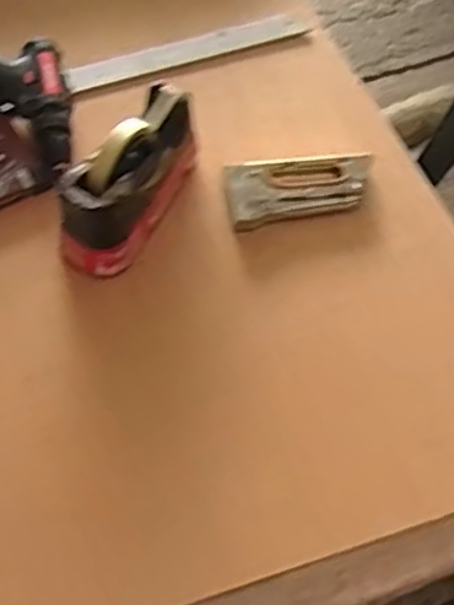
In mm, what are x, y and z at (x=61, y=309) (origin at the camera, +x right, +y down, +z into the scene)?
(-169, 7, 799)

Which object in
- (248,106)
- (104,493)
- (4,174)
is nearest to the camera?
(104,493)

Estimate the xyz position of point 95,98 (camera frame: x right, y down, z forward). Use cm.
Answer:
(-16.5, -25.6, 95.3)

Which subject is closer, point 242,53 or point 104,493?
point 104,493

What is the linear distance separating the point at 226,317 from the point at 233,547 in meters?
0.220

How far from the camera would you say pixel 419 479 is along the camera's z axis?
77.3cm

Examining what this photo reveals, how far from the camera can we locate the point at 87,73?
949mm

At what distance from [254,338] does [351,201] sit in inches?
7.90

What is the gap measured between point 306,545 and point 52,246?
37.7 cm

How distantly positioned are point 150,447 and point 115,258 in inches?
7.50

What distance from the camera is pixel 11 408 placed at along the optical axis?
0.757 metres

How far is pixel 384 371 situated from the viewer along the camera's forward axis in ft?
2.716

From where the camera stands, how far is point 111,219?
2.520ft

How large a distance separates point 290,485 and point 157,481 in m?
0.122

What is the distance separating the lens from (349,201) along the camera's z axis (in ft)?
2.953

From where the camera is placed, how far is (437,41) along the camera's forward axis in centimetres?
215.9

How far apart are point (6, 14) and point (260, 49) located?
1.130 ft

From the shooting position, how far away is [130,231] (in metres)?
0.809

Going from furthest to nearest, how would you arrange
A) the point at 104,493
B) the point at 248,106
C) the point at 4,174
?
the point at 248,106
the point at 4,174
the point at 104,493

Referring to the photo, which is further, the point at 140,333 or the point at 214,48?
the point at 214,48

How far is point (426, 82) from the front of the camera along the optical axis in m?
2.052

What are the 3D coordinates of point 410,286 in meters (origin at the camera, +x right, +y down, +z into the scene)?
(0.195, -0.021, 0.880)

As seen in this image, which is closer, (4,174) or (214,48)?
(4,174)
